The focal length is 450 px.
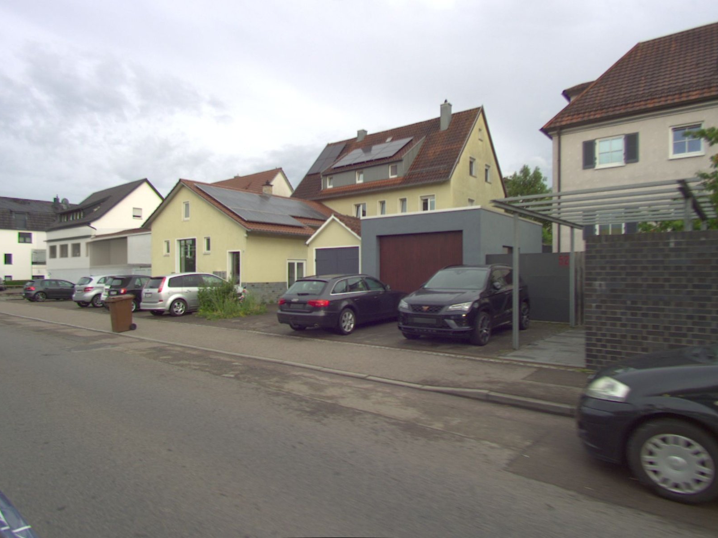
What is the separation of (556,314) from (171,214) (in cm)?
2079

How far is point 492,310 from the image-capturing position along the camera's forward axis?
937cm

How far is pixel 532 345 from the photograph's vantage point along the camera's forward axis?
8659mm

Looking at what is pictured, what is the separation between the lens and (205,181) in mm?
24925

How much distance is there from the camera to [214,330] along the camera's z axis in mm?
11927

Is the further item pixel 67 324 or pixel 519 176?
pixel 519 176

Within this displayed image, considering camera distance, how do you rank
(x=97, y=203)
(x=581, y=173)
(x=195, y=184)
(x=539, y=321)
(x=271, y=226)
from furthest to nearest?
(x=97, y=203) → (x=195, y=184) → (x=271, y=226) → (x=581, y=173) → (x=539, y=321)

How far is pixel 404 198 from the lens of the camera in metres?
29.0

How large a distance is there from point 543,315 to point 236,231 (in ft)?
47.1

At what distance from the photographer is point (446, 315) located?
8719 millimetres

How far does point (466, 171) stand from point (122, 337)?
2241 cm

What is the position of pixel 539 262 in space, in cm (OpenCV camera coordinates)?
(502, -19, 1269)

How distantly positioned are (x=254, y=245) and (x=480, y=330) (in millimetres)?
14634

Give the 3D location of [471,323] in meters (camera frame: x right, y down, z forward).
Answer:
(2.17, 1.02, 8.76)

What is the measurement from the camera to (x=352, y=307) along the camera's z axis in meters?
11.1

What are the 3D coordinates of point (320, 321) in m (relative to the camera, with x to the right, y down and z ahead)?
(-0.90, 1.17, 10.29)

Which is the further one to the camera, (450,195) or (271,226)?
(450,195)

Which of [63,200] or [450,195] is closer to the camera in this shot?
[450,195]

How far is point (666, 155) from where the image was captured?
17218mm

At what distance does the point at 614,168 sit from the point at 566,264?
27.8 ft

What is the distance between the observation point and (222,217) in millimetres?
21981

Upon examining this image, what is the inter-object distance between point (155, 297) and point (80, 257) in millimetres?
23453

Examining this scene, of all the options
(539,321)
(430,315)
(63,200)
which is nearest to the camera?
(430,315)
